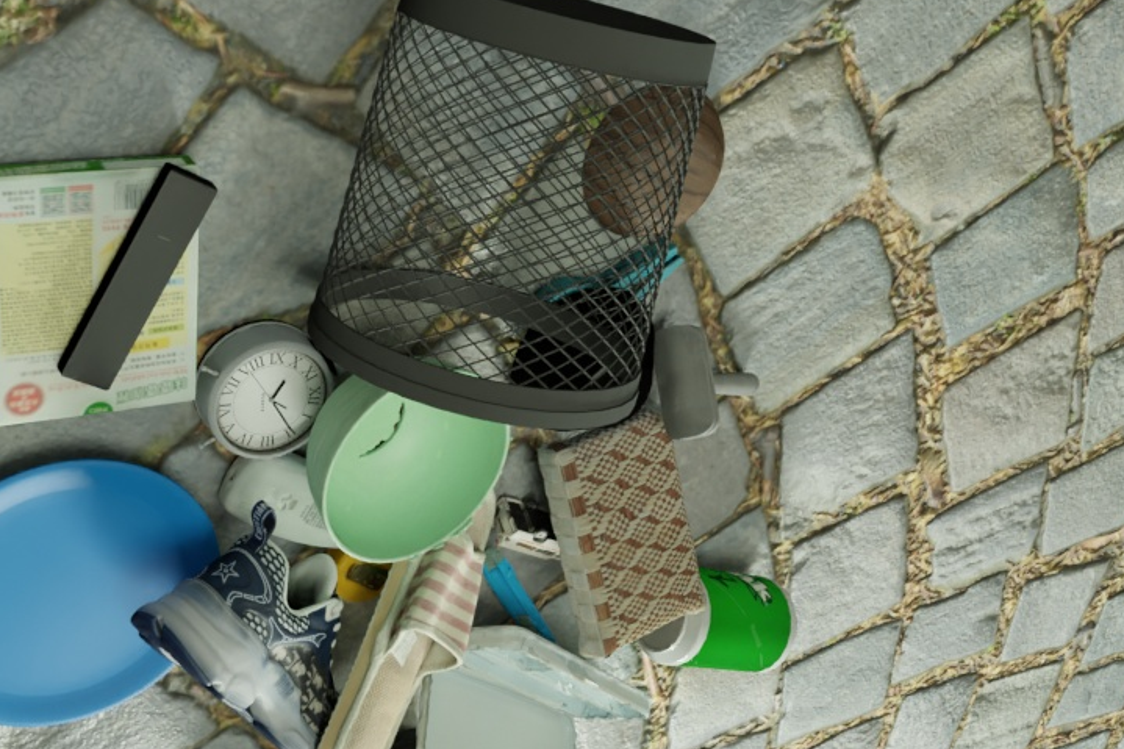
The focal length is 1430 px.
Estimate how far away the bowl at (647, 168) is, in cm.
104.0
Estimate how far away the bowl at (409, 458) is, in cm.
98.9
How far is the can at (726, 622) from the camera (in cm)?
127.7
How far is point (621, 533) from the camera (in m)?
1.137
